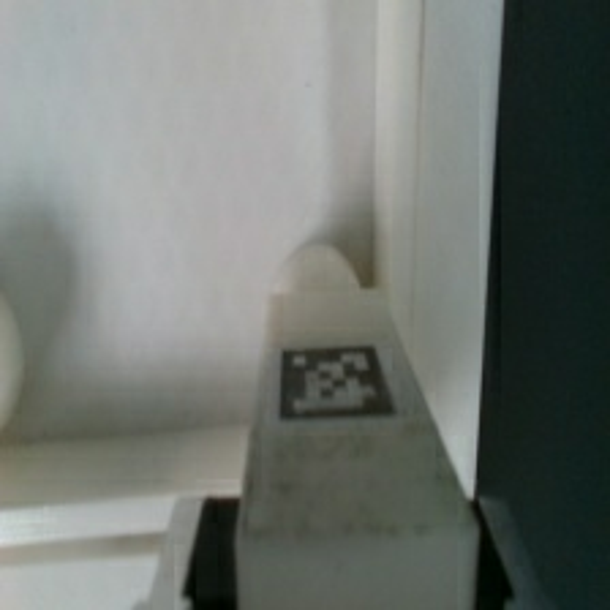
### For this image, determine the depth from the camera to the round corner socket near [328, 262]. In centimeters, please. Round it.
~14 centimeters

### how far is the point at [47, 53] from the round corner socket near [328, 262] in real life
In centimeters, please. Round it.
~9 centimeters

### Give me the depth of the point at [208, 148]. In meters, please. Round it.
~0.13 meters

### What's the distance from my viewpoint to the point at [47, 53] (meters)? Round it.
~0.13 meters

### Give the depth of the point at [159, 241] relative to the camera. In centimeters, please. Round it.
~14 centimeters

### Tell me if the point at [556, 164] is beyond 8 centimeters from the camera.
Yes

